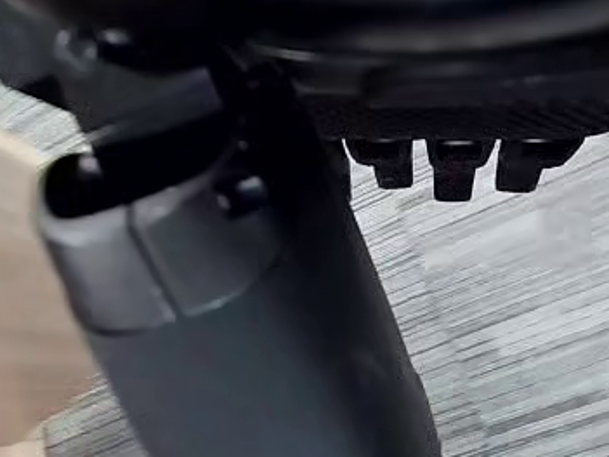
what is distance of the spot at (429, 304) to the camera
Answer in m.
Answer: 0.587 m
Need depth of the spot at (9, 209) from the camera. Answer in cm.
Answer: 40.5 cm
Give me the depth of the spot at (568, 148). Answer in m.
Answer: 0.093 m
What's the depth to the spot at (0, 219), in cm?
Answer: 41.0 cm
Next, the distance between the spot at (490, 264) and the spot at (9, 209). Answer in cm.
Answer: 45.0 cm
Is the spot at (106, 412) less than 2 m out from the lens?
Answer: yes
